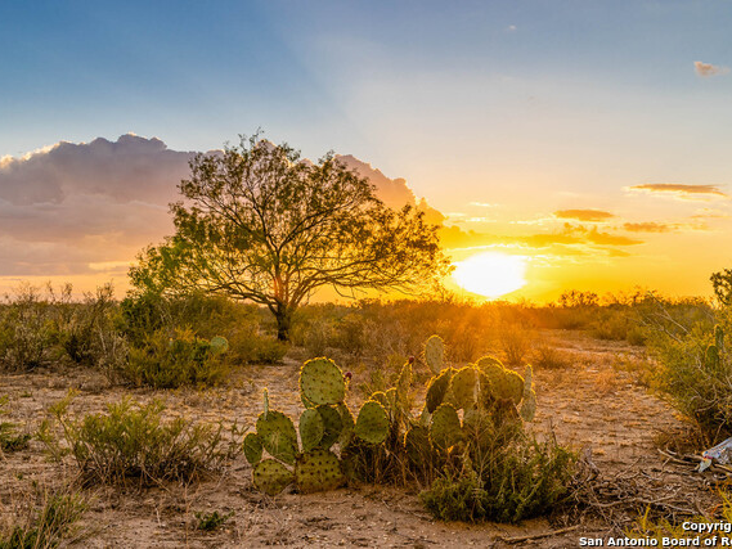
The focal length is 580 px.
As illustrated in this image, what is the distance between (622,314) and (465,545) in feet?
60.4

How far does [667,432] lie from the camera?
20.9 feet

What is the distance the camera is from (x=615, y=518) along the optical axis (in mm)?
4243

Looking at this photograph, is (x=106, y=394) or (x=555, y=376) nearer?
(x=106, y=394)

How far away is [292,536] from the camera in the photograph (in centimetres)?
416

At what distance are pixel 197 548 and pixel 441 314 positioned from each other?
44.3ft

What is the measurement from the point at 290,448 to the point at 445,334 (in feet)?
30.9

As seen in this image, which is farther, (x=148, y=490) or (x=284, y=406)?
(x=284, y=406)

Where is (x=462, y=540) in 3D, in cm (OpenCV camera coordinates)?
(69, 190, 412)

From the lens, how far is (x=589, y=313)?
2672 cm

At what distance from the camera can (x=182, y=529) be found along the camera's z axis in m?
4.29

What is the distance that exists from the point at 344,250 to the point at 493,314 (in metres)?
7.34

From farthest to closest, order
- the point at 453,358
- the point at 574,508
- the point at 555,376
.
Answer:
1. the point at 453,358
2. the point at 555,376
3. the point at 574,508

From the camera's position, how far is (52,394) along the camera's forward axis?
29.9 feet

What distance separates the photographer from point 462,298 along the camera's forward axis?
1949cm

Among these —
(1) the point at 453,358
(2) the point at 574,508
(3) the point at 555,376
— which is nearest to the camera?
(2) the point at 574,508

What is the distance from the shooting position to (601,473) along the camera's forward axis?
192 inches

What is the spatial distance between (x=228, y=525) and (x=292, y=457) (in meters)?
0.93

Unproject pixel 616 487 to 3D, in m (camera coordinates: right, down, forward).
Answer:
(2.01, 1.71, 4.59)

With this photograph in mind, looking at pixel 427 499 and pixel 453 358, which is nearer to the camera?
pixel 427 499

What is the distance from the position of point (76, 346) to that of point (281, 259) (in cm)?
542

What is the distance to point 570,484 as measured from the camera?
14.8ft

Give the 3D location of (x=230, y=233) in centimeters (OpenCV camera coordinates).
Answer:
(-350, -107, 1502)
